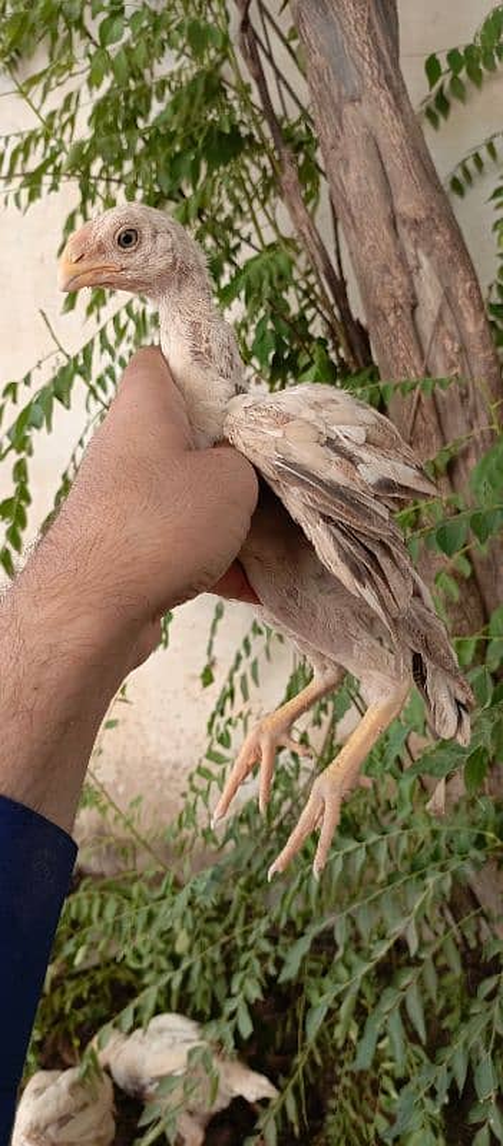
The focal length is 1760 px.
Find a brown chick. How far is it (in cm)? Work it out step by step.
Pixel: (295, 519)
Endpoints: (152, 209), (387, 725)
Span in pixels = sqrt((387 - 152)^2 + (725 - 209)^2) = 567 px
True span ≈ 20.5 cm
Distance from the camera = focal length * true span / span in pixels = 1760 * 20.5 / 567 = 63.6 cm
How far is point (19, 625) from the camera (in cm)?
56.4
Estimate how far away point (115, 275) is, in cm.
65.7
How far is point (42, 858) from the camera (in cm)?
53.0
